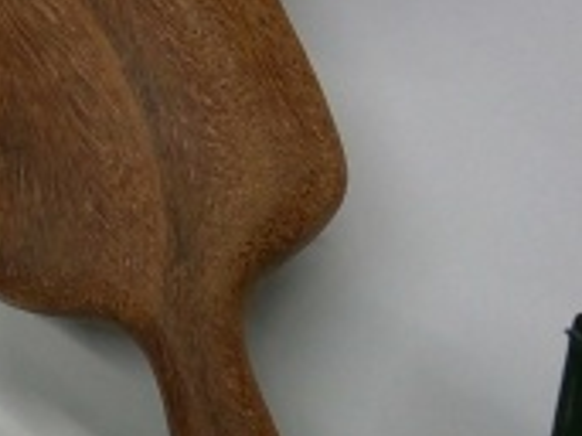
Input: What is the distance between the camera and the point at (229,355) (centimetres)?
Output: 12.9cm
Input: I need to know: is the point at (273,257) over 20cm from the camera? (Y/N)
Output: N
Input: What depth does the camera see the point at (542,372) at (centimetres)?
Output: 16.0cm
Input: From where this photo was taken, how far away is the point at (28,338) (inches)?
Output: 6.3in
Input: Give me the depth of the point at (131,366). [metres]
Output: 0.158m
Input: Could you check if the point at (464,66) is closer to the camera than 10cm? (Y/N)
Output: N
